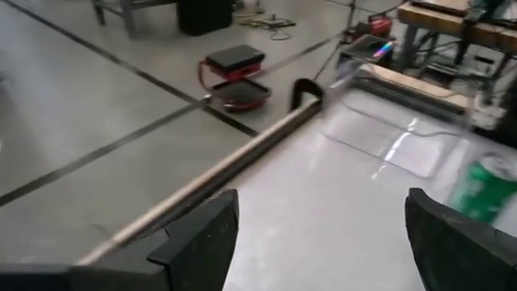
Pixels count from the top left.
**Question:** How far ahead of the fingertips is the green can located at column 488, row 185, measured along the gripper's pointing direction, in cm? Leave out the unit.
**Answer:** 24

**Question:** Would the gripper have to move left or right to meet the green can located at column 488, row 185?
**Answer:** right

